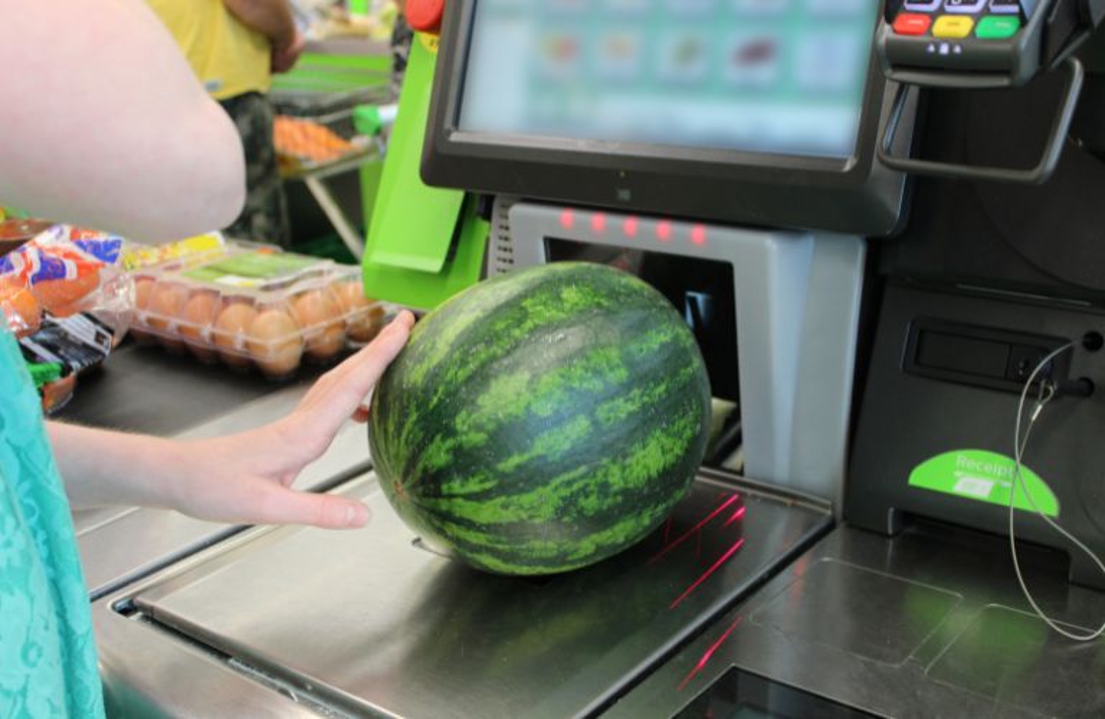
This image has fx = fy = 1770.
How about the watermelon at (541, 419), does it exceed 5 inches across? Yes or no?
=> yes
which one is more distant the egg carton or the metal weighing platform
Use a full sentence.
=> Of the two, the egg carton and the metal weighing platform, the farther is the egg carton.
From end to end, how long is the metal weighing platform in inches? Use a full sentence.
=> The longest side of the metal weighing platform is approximately 18.3 inches.
